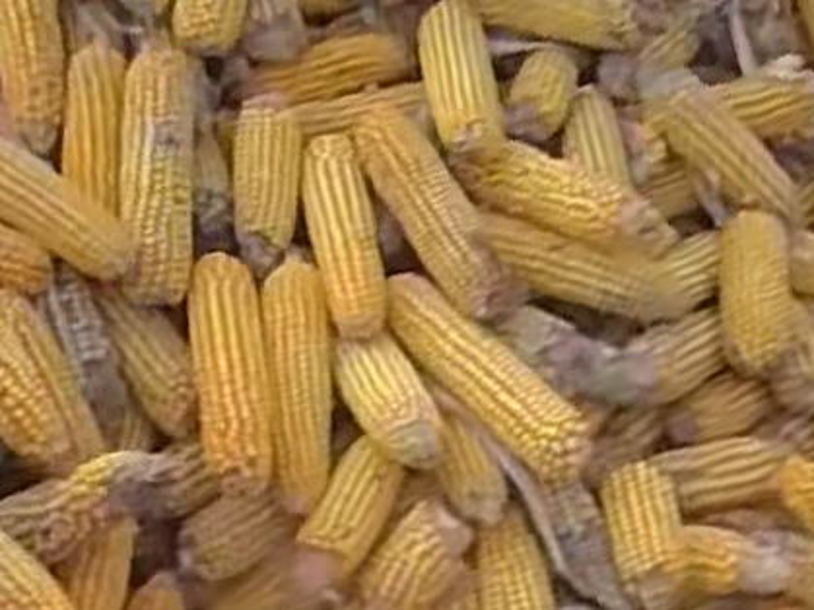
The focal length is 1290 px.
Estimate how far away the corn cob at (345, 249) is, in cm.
86.3
